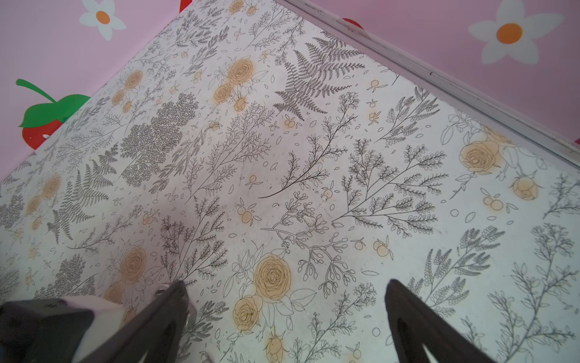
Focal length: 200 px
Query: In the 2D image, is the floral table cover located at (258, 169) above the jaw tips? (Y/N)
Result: Y.
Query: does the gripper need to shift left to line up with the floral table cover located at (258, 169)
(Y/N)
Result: Y.
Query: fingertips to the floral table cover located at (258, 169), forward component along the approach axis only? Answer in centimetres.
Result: 16.3 cm.
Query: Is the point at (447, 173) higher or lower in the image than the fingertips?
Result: Higher.
